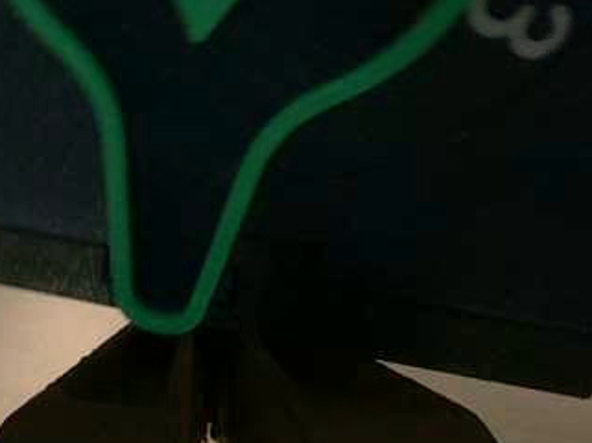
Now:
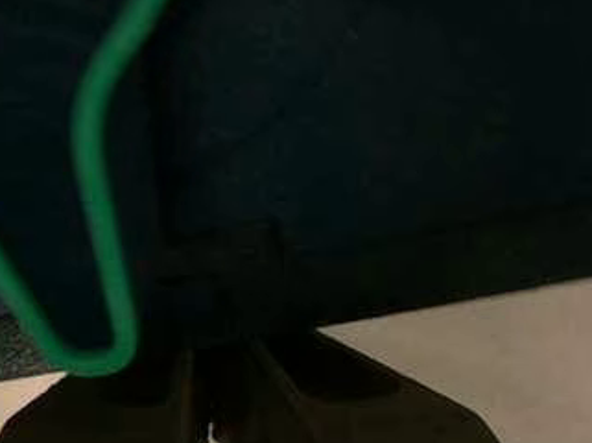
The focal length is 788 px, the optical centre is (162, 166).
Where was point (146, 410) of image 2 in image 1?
on the gripper
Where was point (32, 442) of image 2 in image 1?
on the gripper
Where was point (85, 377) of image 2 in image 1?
on the gripper
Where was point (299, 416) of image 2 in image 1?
on the gripper
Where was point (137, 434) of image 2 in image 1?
on the gripper
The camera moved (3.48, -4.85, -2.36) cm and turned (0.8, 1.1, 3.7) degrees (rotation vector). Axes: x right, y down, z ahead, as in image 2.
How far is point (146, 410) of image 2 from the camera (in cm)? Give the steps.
In image 1: it moves with the camera, so can't triangulate
Depth ≈ 8.7 cm
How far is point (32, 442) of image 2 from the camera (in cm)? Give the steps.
In image 1: it moves with the camera, so can't triangulate
Depth ≈ 7.9 cm
